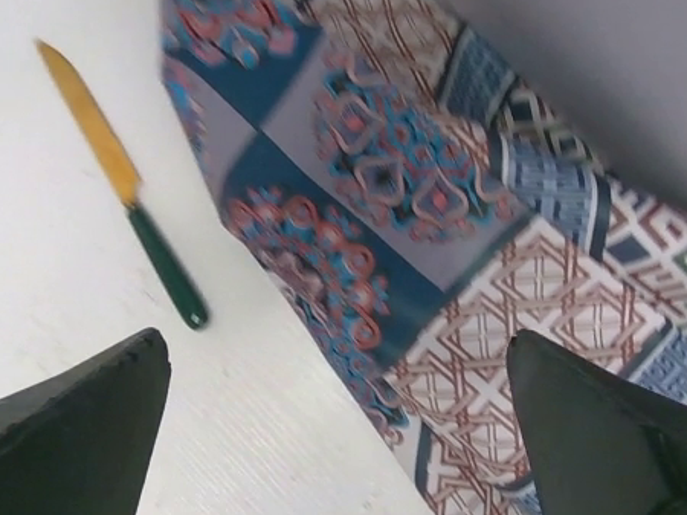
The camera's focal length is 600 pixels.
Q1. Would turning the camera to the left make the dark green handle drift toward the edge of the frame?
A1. No

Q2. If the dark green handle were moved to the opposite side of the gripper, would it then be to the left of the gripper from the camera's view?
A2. No

